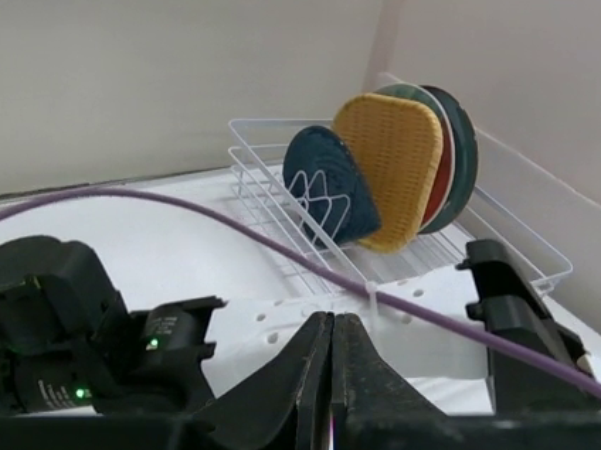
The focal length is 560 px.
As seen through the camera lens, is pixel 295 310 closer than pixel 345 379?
No

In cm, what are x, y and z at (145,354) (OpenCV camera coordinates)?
(-9.9, 8.3, 36.1)

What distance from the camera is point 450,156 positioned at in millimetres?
682

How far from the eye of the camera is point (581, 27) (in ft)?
2.432

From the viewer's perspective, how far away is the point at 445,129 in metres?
0.686

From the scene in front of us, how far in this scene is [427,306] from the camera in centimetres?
33.1

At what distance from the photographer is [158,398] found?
34.4 centimetres

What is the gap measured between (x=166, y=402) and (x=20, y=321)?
9.6 cm

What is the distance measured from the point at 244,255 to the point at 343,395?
63.6 centimetres

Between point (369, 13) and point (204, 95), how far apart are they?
335 millimetres

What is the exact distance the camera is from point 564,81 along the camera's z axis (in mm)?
776

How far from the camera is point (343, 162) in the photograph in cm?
71.5

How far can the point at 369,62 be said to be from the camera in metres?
1.033

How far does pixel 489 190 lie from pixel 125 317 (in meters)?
0.697

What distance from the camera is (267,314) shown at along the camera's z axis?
14.27 inches

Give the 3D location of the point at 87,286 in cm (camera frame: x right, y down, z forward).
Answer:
(-12.6, 3.7, 34.1)

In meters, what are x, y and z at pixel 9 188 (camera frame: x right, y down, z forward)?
(-0.357, -0.043, 0.721)

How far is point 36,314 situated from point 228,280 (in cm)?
34.5

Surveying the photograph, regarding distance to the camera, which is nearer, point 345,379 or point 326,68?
point 345,379

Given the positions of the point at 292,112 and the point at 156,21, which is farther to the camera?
the point at 292,112

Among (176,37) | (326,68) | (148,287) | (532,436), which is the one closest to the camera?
(532,436)

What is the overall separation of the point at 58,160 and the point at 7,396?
44.3cm

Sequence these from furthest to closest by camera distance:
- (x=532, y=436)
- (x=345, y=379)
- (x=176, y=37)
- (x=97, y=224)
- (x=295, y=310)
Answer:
1. (x=176, y=37)
2. (x=97, y=224)
3. (x=295, y=310)
4. (x=345, y=379)
5. (x=532, y=436)
